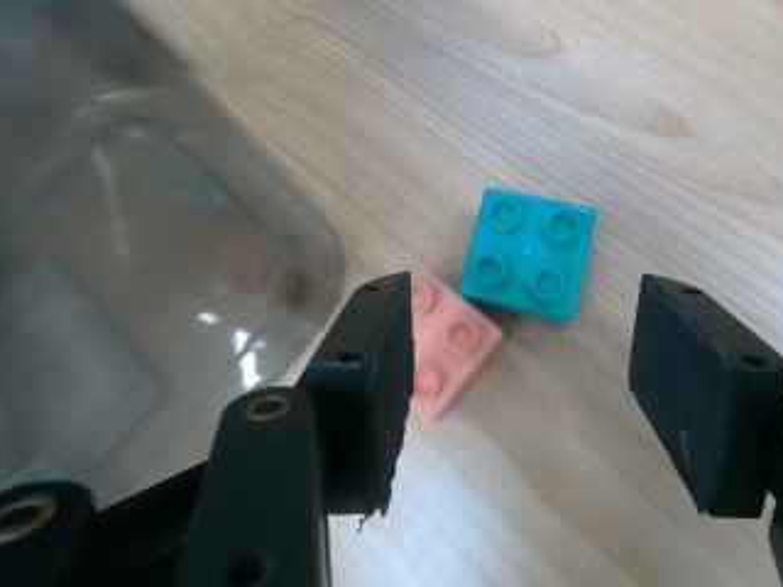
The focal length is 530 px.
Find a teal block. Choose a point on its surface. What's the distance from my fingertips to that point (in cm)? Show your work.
Where the fingertips would meet: at (513, 323), depth ≈ 11.2 cm
Teal block: at (529, 253), depth ≈ 14.5 cm
Ahead = object depth − fingertip depth = 14.5 − 11.2 = 3.3 cm
Right of the fingertips ≈ 0.7 cm
Down from the fingertips ≈ -1.7 cm
Straight-line distance = √(ahead² + right² + down²) = √(3.3² + 0.7² + (-1.7)²) = 3.8 cm
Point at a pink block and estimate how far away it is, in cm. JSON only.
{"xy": [449, 350], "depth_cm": 14.2}
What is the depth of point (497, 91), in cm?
17.6
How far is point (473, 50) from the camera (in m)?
0.180
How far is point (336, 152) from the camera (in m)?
0.180
